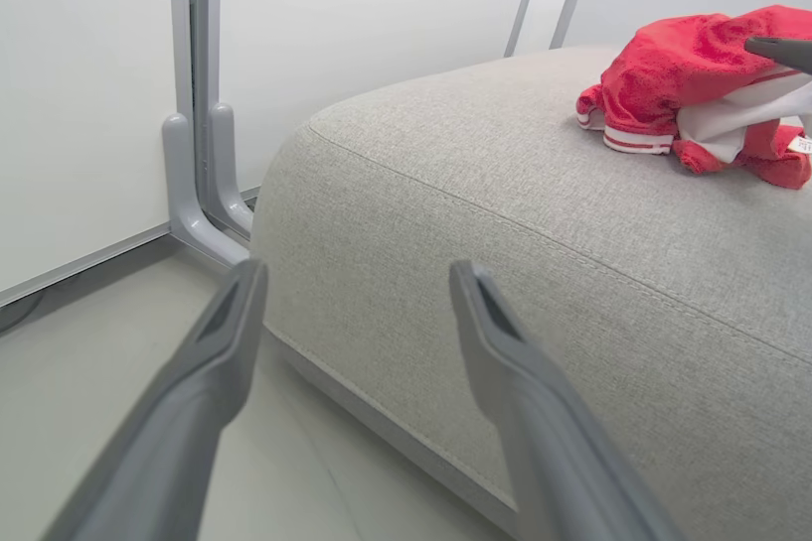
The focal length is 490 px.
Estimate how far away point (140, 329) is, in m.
0.653
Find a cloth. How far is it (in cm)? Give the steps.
Location: (689, 97)
Opposite edges: (705, 172), (734, 18)
Size in pixels = √((734 - 705)² + (172 - 18)²) = 157 px
Actual size ≈ 12.1 cm
Distance from the camera = focal length · actual size / size in pixels = 490 · 12.1 / 157 = 37.8 cm
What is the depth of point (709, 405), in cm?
28.1
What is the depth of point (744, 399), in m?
0.272
